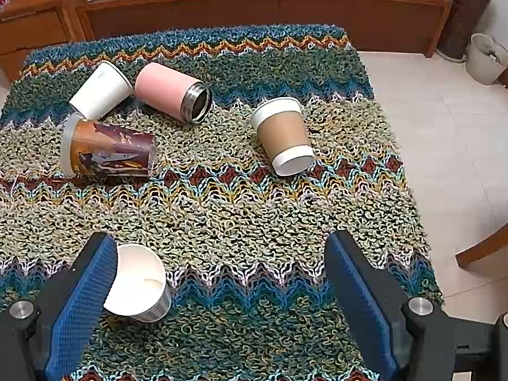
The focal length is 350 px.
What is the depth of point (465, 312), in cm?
85.5
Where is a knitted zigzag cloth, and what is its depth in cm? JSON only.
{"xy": [252, 352], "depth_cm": 32.7}
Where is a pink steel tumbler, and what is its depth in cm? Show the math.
Pixel: (180, 95)
Edge pixels: (137, 76), (209, 109)
Apparent size = √((209 - 137)² + (109 - 76)²) = 79 px
Real size ≈ 11.7 cm
Distance = focal length × real size / apparent size = 350 × 11.7 / 79 = 51.8 cm
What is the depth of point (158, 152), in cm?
48.8
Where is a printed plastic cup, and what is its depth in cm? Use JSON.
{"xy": [139, 293], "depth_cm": 29.8}
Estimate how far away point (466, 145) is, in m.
1.25
